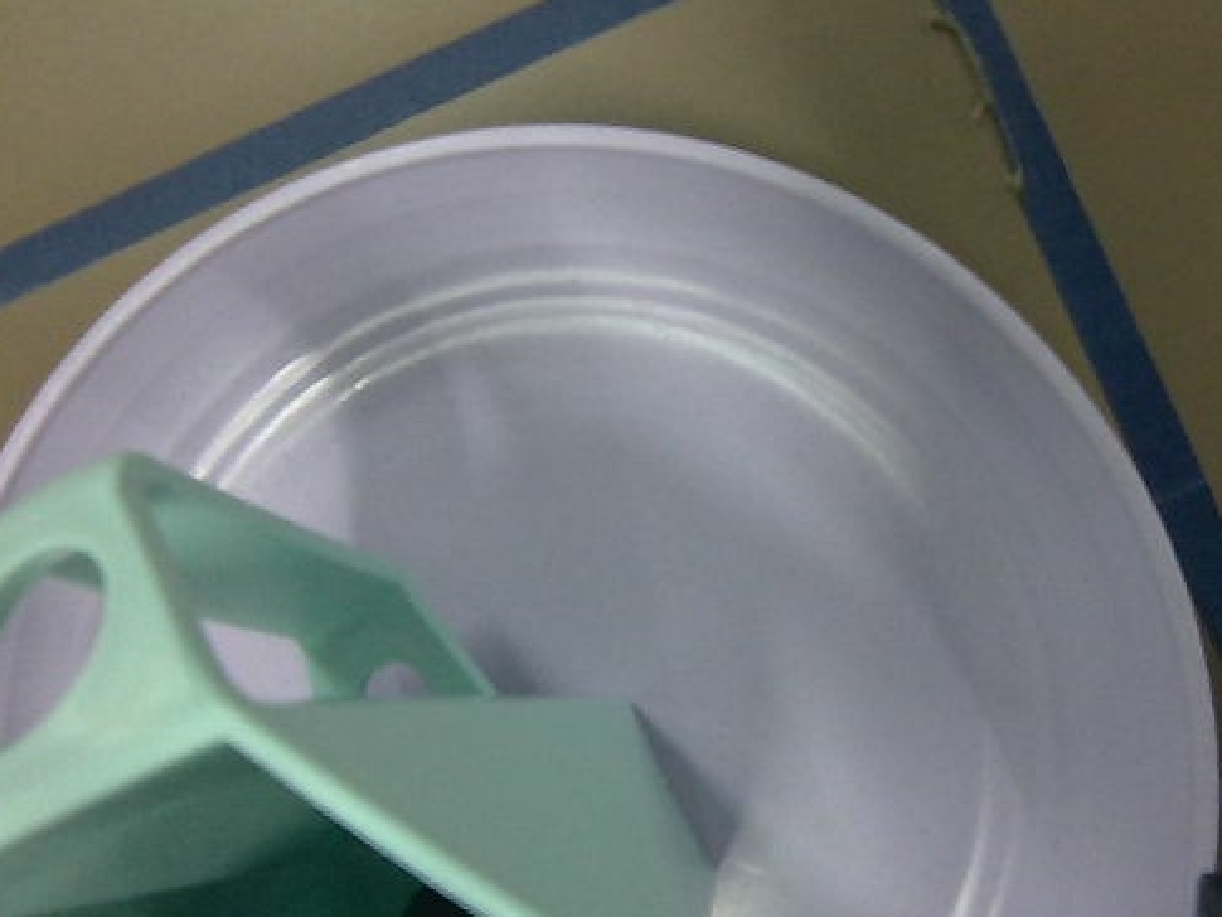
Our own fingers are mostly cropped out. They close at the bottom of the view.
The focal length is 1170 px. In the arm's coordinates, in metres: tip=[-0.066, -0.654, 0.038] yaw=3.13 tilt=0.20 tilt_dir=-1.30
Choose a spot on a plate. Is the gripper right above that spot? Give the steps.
Plate: at (701, 444)
Spot straight below the gripper: (828, 846)
Offset right in the picture ≈ -0.020 m
Offset up in the picture ≈ 0.068 m
Picture right, in the arm's axes = (cos(yaw), sin(yaw)) = (cos(3.13), sin(3.13)) = (-1.000, 0.012)
Picture up, in the arm's axes = (-sin(yaw), cos(yaw)) = (-0.012, -1.000)
Move = offset right × picture right + offset up × picture up = -0.020 × (-1.000, 0.012) + 0.068 × (-0.012, -1.000) = (0.019, -0.068) m
Goal = tip + move = (-0.066, -0.654) + (0.019, -0.068) = (-0.047, -0.722) m
Length of the move = √(0.019² + (-0.068)²) = 0.071 m
Lined up (within 0.02 m)? 0.071 ≥ 0.02, so no
